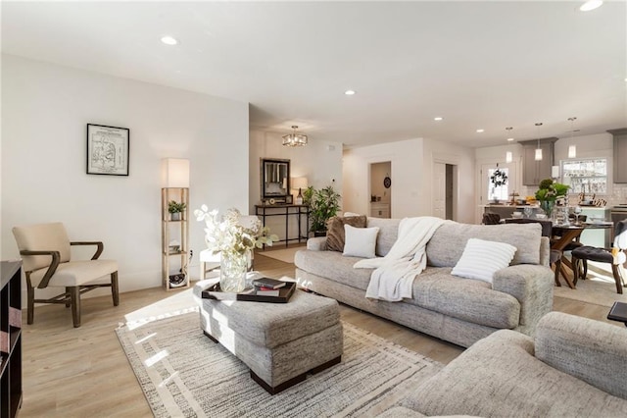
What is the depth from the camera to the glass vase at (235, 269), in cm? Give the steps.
Opposite edges: (236, 253), (236, 293)
Actual size parallel to the image plane ≈ 29.9 cm
Size in pixels = 293 − 253 = 40 px
Focal length ≈ 310 px
Depth = focal length × actual size / size in pixels = 310 × 29.9 / 40 = 231.7 cm
